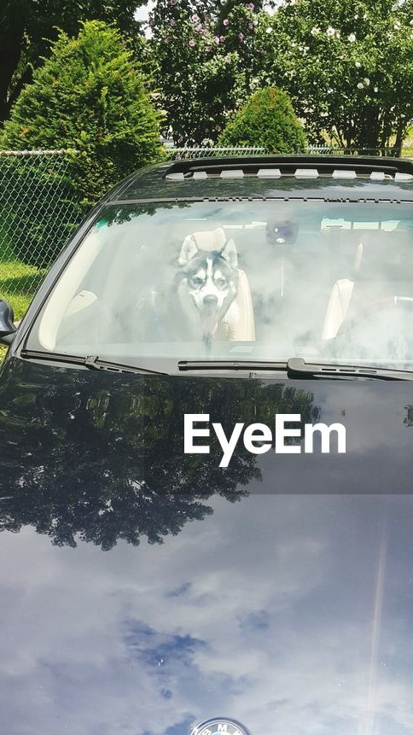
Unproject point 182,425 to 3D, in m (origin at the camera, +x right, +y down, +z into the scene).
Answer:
(-0.07, 0.16, 2.56)

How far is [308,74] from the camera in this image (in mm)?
16445

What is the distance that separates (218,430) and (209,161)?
73.2 inches

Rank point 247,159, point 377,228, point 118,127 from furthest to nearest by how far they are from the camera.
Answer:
point 118,127
point 247,159
point 377,228

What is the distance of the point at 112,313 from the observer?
10.6ft

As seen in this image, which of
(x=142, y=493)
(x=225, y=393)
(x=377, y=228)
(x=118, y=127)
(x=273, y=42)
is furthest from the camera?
(x=273, y=42)

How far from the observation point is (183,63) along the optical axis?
61.1 feet

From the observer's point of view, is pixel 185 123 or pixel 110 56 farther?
pixel 185 123

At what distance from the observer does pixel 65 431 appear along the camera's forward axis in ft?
8.41

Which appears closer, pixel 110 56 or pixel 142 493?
pixel 142 493

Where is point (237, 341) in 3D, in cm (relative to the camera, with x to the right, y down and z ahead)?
(10, -8, 309)

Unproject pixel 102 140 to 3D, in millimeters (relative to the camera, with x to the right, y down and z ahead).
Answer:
(-1039, -2274, 9607)

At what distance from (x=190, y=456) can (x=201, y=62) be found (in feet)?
56.8

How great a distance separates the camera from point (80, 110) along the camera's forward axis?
9.65 m

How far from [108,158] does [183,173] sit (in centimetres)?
600

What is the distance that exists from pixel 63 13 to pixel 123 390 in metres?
16.8

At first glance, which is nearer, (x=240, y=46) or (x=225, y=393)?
(x=225, y=393)

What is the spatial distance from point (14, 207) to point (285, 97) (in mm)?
5816

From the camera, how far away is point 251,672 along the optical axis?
1656mm

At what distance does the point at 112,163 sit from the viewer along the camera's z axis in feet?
32.0

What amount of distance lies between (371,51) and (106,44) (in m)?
7.20

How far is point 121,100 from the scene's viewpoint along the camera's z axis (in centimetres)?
971

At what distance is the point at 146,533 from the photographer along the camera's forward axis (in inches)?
81.2
